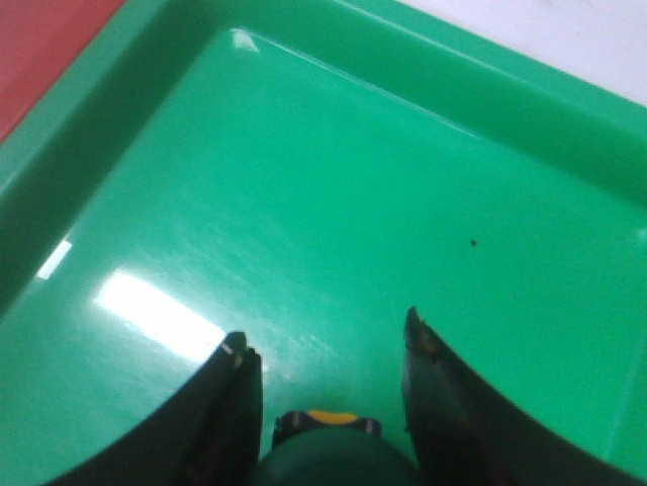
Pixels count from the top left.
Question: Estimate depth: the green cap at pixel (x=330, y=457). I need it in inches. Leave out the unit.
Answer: 3.6

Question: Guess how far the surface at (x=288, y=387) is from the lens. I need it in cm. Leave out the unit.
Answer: 18.1

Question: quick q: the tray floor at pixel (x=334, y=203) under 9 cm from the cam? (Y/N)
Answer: N.

